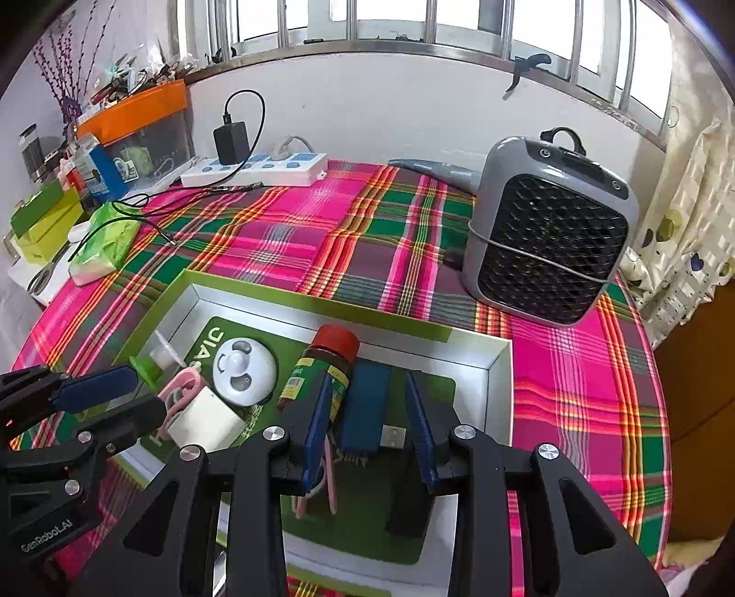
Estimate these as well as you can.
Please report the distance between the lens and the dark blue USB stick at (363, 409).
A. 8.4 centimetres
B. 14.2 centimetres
B. 14.2 centimetres
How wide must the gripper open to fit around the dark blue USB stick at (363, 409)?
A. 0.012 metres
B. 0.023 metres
B. 0.023 metres
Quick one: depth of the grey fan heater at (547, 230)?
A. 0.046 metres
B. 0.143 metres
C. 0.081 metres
B. 0.143 metres
